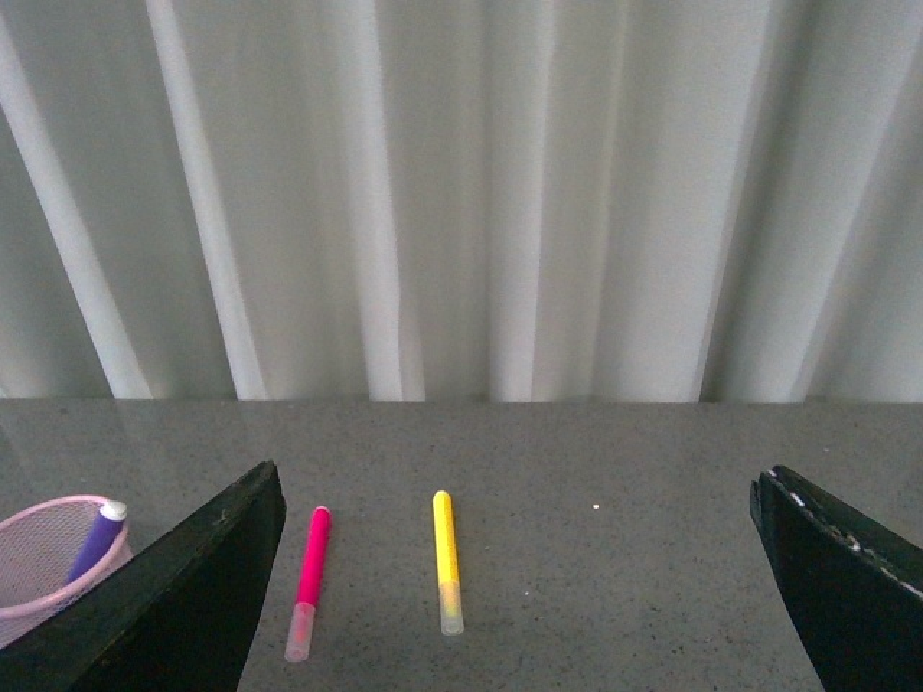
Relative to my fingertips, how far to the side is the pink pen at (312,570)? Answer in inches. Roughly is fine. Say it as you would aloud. left five inches
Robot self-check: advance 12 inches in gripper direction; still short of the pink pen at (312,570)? no
